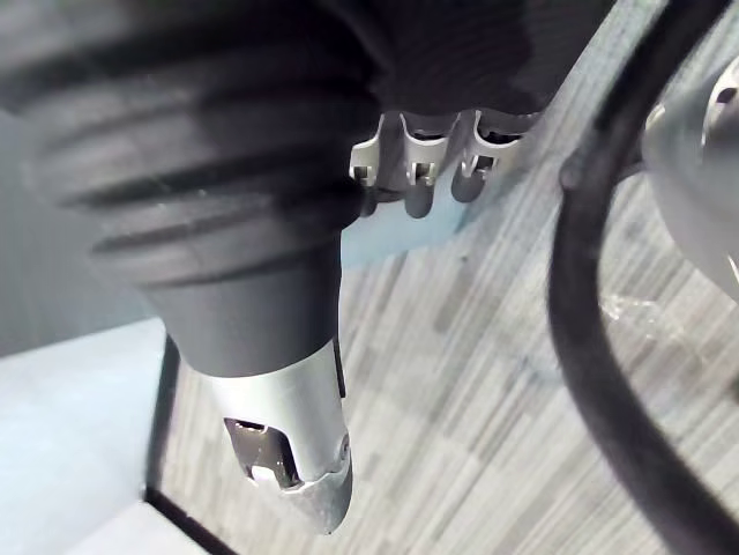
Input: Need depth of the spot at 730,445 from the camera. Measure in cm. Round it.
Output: About 49 cm.
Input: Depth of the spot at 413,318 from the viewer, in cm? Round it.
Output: About 67 cm.
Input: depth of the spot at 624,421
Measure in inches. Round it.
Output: About 2 in.
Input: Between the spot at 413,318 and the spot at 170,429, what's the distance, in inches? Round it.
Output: About 36 in.
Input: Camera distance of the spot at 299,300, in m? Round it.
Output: About 0.06 m.
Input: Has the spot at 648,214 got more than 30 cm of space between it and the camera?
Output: Yes.
